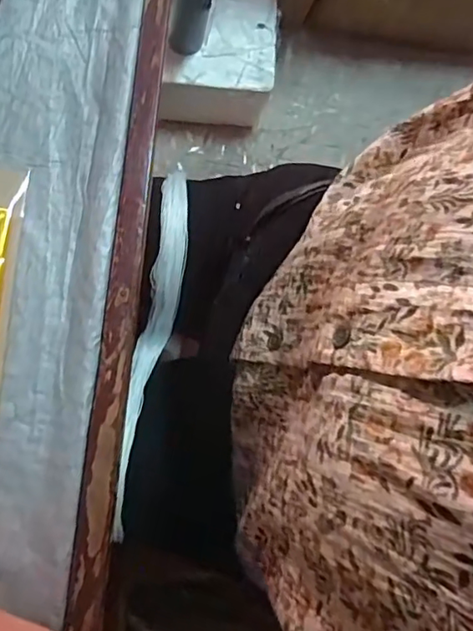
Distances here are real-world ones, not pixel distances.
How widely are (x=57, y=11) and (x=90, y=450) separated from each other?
32.6 centimetres

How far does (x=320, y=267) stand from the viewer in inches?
13.68

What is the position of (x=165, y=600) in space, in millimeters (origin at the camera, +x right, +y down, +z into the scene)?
(-106, 376, 785)

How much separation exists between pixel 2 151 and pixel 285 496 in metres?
0.29

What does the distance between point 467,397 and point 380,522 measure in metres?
0.06

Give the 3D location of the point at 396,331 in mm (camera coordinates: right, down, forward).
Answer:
(67, 4, 256)

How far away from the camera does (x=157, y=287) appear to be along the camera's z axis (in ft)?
1.81

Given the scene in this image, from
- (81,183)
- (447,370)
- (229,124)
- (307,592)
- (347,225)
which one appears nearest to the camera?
(447,370)

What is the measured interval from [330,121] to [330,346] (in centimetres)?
100.2

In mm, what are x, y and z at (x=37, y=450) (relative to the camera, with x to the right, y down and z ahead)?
(-133, 87, 352)

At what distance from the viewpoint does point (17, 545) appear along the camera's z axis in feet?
1.13

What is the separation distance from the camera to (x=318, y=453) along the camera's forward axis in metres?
0.27

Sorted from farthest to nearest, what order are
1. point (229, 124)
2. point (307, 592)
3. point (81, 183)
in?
point (229, 124)
point (81, 183)
point (307, 592)

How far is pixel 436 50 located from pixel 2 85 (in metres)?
1.14

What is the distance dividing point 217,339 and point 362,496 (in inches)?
15.46

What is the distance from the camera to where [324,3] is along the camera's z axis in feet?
3.51

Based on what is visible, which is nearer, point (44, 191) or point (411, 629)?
point (411, 629)

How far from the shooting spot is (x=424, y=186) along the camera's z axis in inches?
10.96

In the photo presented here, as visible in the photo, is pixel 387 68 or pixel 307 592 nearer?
pixel 307 592

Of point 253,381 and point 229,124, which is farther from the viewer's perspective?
point 229,124

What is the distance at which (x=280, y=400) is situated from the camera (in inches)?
14.76

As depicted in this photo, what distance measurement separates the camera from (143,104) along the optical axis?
364mm

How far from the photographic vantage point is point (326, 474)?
261 millimetres
